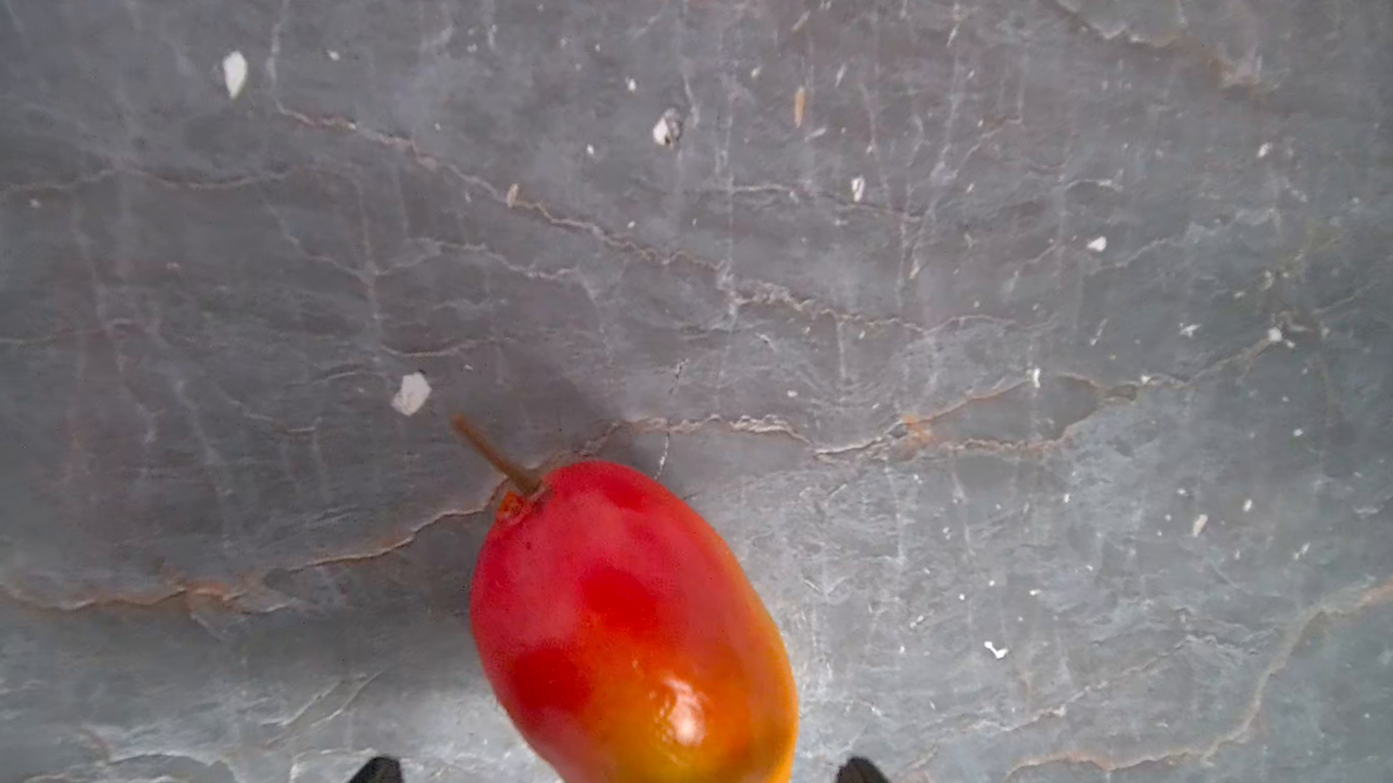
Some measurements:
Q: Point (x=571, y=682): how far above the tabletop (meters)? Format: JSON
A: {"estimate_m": 0.04}
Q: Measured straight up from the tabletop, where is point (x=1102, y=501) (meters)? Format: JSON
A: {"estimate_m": 0.00}
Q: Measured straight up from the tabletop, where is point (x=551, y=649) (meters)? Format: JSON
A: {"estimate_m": 0.04}
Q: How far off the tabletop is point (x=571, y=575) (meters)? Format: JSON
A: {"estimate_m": 0.04}
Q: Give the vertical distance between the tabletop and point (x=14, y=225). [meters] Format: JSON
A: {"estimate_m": 0.00}
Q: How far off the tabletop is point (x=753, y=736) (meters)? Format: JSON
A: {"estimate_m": 0.05}
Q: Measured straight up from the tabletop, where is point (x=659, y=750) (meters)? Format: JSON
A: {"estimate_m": 0.05}
